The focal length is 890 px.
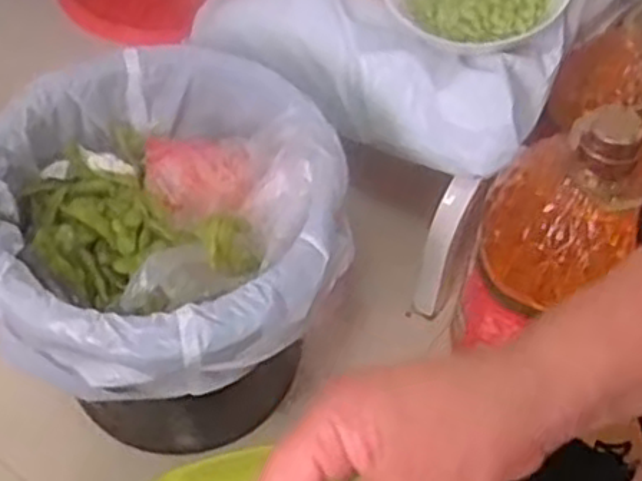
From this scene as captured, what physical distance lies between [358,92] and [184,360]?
1.128ft

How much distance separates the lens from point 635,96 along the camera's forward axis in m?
0.79

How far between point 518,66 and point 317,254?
0.30 metres

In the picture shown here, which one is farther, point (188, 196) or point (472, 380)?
point (188, 196)

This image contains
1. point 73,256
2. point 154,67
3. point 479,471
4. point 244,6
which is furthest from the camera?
point 244,6

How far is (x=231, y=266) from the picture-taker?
685 mm

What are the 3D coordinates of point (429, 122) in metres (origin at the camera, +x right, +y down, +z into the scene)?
(0.100, -0.109, 0.806)

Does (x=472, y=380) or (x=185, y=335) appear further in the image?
(x=185, y=335)

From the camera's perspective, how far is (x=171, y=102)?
79.4 centimetres

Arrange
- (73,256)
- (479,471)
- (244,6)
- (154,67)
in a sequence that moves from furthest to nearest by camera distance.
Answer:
(244,6)
(154,67)
(73,256)
(479,471)

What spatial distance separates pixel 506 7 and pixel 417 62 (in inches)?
4.46

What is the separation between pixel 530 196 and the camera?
0.68m

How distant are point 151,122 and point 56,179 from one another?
0.333 ft

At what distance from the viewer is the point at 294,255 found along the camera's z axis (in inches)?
25.14

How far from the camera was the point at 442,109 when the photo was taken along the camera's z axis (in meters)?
0.80

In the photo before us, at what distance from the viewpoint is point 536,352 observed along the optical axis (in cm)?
32.2

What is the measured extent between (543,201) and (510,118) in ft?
0.42

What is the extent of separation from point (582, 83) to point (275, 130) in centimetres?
31.6

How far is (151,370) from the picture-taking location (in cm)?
60.3

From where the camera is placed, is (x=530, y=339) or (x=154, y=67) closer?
(x=530, y=339)

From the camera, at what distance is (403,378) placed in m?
0.33

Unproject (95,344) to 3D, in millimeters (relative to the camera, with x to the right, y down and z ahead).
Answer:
(-147, 67, 593)

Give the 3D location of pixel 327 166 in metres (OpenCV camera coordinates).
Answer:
(0.005, -0.057, 0.683)
